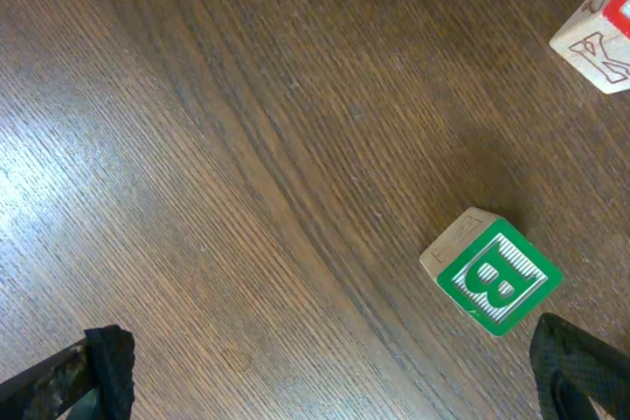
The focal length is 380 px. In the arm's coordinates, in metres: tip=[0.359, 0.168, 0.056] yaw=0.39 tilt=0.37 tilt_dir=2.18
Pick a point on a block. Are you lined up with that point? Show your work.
Block: pixel (625, 39)
Where the gripper would land: (332, 276)
Offset right in the picture ~ 0.091 m
Offset up in the picture ~ 0.085 m
Picture right, in the arm's axes = (cos(yaw), sin(yaw)) = (cos(0.39), sin(0.39)) = (0.925, 0.380)
Picture up, in the arm's axes = (-sin(yaw), cos(yaw)) = (-0.380, 0.925)
Move = offset right * picture right + offset up * picture up = 0.091 * (0.925, 0.380) + 0.085 * (-0.380, 0.925) = (0.052, 0.113) m
Target = tip + move = (0.359, 0.168) + (0.052, 0.113) = (0.411, 0.281) m
Length of the move = sqrt(0.052**2 + 0.113**2) = 0.124 m
Lined up (within 0.02 m)? 0.124 >= 0.02, so no
